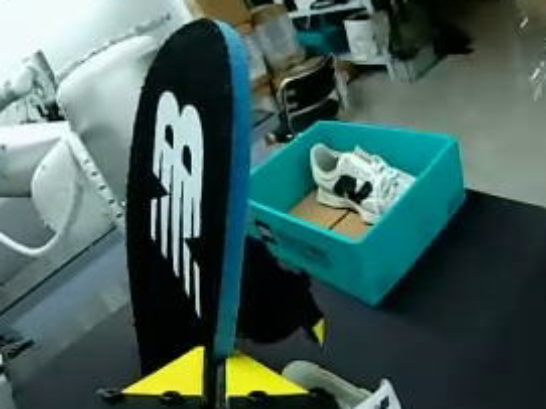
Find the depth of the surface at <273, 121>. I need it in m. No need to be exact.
1.60
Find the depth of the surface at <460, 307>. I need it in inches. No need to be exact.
23
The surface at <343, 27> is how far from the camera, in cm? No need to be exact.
367
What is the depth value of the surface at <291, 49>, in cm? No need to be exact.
307
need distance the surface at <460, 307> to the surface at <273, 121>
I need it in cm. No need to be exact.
116
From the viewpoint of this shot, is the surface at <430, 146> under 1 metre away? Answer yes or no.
yes
